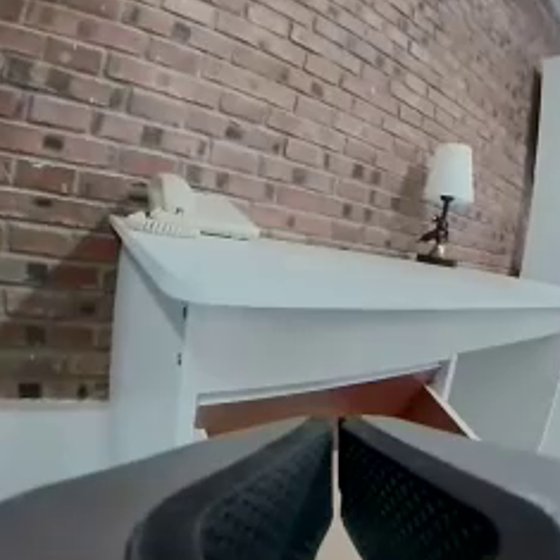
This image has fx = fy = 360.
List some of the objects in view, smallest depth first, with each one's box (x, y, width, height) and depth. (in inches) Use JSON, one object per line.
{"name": "white telephone", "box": [129, 174, 131, 67], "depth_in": 19.4}
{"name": "table lamp", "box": [417, 143, 57, 124], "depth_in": 41.1}

